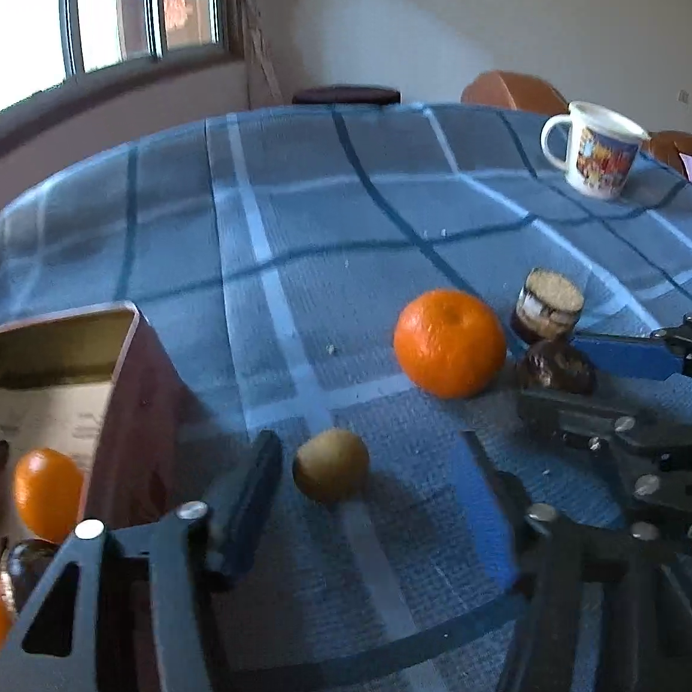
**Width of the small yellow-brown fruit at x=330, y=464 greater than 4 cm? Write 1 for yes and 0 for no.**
0

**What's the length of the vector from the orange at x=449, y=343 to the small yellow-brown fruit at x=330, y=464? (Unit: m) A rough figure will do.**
0.06 m

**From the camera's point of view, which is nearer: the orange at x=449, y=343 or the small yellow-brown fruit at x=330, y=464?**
the small yellow-brown fruit

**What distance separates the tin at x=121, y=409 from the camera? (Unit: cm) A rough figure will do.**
10 cm

